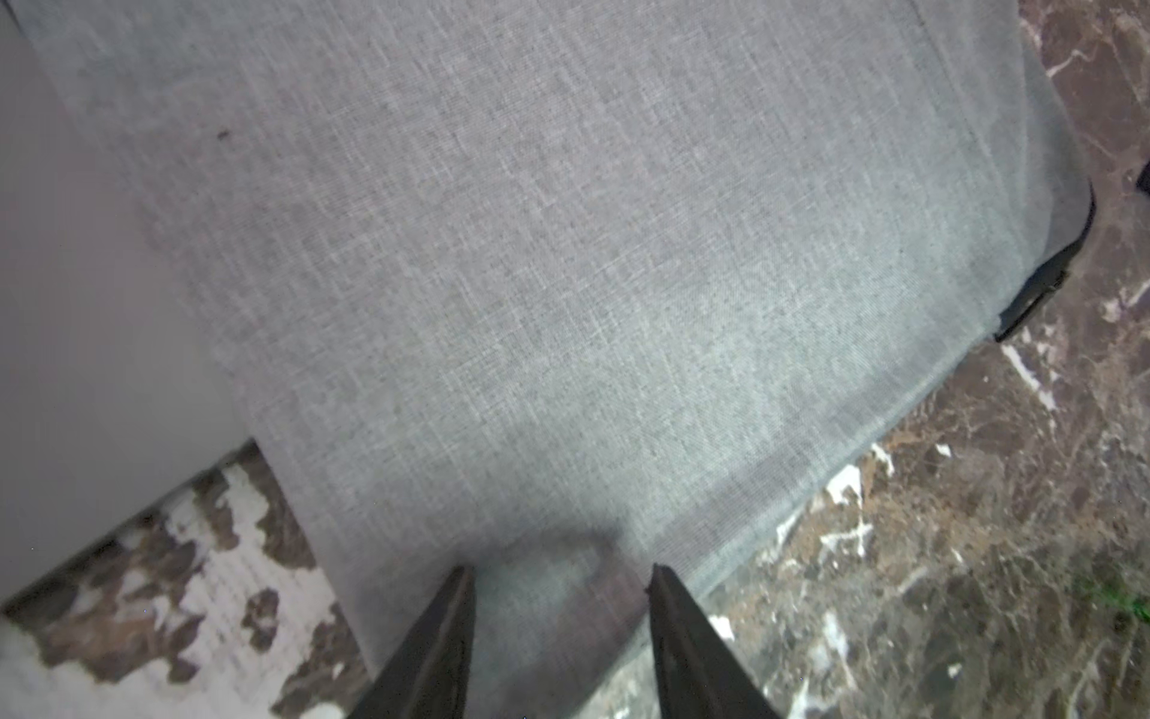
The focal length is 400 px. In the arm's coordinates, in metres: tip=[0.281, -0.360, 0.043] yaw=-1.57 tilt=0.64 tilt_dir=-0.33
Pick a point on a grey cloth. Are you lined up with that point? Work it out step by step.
Grey cloth: pixel (589, 258)
Going straight down, the gripper lands at: (550, 564)
Offset right in the picture ≈ 0.007 m
Offset up in the picture ≈ 0.075 m
Picture right, in the arm's axes = (cos(yaw), sin(yaw)) = (cos(-1.57), sin(-1.57)) = (0.001, -1.000)
Picture up, in the arm's axes = (-sin(yaw), cos(yaw)) = (1.000, 0.001)
Move = offset right × picture right + offset up × picture up = 0.007 × (0.001, -1.000) + 0.075 × (1.000, 0.001) = (0.075, -0.007) m
Target = tip + move = (0.281, -0.360) + (0.075, -0.007) = (0.356, -0.367) m
Distance to move = √(0.075² + (-0.007)²) = 0.075 m
Lined up (within 0.02 m)? 0.075 ≥ 0.02, so no
